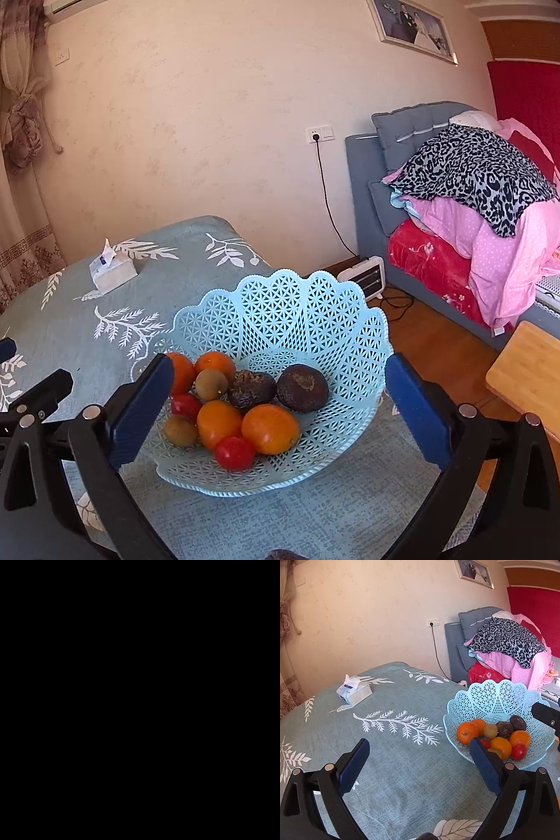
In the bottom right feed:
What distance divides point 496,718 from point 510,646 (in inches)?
42.58

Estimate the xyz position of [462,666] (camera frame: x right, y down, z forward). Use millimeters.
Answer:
(526, -418, 1549)

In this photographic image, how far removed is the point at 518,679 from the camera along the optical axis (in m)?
0.935

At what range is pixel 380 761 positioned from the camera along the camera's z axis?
0.747 feet

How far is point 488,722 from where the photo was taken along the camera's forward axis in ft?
0.831

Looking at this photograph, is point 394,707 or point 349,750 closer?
point 349,750

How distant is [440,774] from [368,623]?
128.2 centimetres

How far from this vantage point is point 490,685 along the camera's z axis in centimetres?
27.8

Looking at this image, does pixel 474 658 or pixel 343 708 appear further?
pixel 474 658

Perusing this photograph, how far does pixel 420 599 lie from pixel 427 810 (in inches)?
64.33

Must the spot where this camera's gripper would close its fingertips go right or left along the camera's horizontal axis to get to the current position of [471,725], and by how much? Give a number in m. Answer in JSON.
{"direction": "right", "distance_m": 0.084}

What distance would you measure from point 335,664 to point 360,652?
0.262m

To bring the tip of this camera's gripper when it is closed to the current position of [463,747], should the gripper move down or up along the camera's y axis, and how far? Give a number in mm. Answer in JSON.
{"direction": "down", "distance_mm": 39}

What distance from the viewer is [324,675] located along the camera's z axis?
3.173ft

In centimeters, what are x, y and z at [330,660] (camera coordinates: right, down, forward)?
(-79.8, -35.7, 95.9)

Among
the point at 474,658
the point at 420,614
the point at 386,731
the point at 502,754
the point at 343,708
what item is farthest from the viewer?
the point at 474,658

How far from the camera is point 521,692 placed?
232 millimetres

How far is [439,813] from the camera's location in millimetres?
132

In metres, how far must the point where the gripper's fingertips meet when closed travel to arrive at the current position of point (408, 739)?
0.145

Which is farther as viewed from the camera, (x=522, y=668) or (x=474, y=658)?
(x=474, y=658)

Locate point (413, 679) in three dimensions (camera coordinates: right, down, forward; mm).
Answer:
(-23, -73, 484)

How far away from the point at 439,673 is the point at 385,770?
1.580m

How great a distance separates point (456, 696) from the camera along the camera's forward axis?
0.272 metres

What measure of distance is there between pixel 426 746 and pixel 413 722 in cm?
7.8

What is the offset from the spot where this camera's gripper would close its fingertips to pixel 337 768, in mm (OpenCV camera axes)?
(-50, 5, -67)

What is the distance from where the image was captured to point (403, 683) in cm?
48.0

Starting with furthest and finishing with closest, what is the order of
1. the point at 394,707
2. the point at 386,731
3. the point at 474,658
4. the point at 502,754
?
1. the point at 474,658
2. the point at 394,707
3. the point at 386,731
4. the point at 502,754
